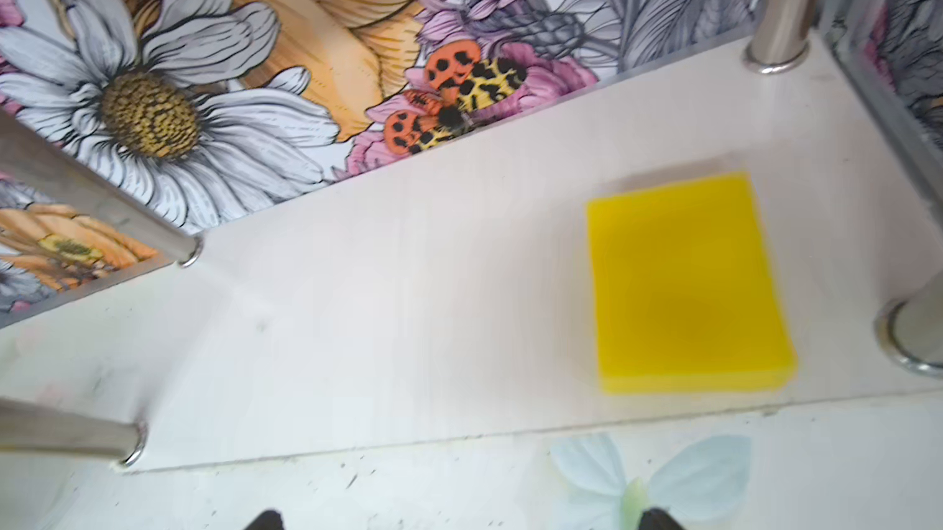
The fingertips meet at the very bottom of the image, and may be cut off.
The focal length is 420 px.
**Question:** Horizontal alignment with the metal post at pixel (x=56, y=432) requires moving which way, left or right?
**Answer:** left

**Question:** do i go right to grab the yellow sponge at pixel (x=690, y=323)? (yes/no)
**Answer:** yes

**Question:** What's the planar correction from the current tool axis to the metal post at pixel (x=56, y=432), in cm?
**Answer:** left: 26.3 cm / down: 10.8 cm

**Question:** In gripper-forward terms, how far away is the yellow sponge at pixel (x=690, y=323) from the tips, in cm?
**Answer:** 8.7 cm

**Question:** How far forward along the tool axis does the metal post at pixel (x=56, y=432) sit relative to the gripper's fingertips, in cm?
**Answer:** 13.8 cm

